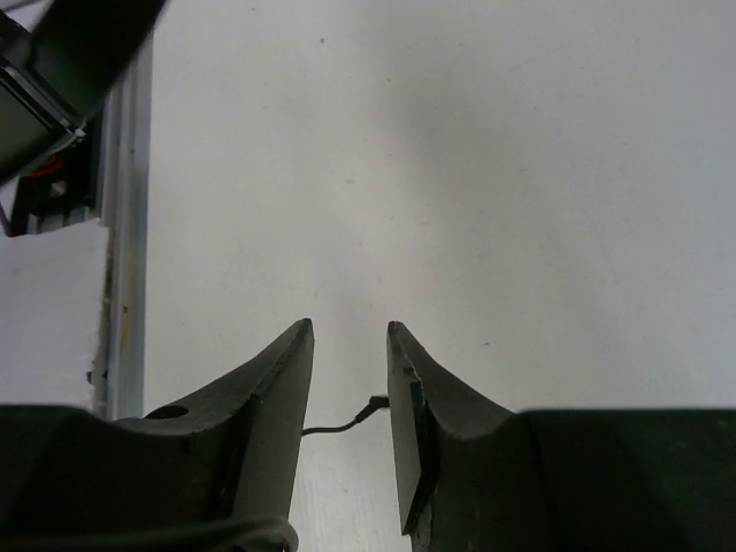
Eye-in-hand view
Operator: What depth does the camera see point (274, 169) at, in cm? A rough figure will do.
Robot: I'd say 44 cm.
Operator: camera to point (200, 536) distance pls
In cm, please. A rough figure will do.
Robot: 6 cm or so.
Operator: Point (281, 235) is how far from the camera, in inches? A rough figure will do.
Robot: Roughly 16 in from the viewpoint.
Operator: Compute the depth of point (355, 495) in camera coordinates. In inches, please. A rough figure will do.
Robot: That's 12 in.
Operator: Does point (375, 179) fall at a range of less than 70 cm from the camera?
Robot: yes
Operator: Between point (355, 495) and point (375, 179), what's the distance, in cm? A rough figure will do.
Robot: Roughly 26 cm in a straight line.
